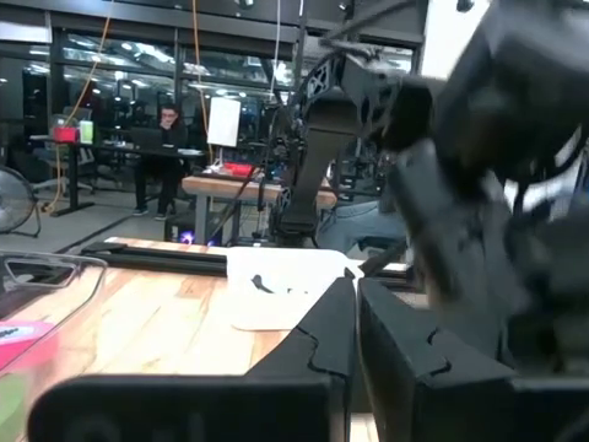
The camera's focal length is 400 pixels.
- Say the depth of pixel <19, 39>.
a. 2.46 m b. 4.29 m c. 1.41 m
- b
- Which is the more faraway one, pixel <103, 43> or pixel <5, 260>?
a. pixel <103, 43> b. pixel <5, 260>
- a
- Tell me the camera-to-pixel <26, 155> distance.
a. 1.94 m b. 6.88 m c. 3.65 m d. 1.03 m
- c
